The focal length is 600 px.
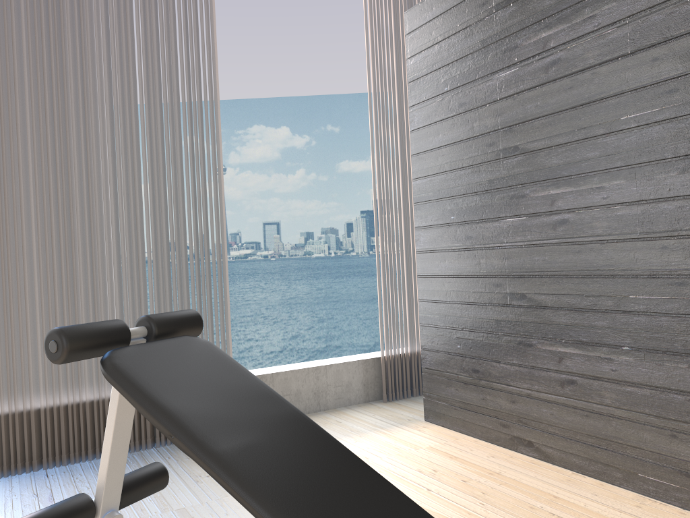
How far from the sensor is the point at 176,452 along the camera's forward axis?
9.22 ft

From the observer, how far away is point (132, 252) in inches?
114

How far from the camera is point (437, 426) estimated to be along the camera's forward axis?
3017 millimetres

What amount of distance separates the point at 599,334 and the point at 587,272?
228 millimetres

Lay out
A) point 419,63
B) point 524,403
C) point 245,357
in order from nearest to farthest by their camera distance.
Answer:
point 524,403 → point 419,63 → point 245,357

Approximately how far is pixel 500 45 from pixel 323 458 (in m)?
1.97

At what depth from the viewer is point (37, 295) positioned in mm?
2651

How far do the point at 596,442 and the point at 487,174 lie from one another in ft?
3.88

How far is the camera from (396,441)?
9.22ft

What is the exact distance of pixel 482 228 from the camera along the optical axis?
8.84 ft

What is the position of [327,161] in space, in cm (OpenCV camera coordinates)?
(-97, -527, 3234)

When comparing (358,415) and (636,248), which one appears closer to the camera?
(636,248)

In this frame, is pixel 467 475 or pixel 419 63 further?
pixel 419 63

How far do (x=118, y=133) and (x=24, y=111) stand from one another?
403mm

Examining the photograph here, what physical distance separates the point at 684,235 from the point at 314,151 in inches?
1224

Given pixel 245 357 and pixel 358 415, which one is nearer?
pixel 358 415

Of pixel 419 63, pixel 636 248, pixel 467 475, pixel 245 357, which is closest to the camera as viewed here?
pixel 636 248

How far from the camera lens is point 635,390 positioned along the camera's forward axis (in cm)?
208

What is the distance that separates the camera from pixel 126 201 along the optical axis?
285 cm

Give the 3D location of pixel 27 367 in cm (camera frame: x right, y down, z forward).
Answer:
(-141, 48, 265)

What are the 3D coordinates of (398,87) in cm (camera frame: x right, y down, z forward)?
(33, -105, 367)

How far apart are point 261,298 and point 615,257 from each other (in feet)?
101

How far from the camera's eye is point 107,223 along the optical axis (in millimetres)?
2812
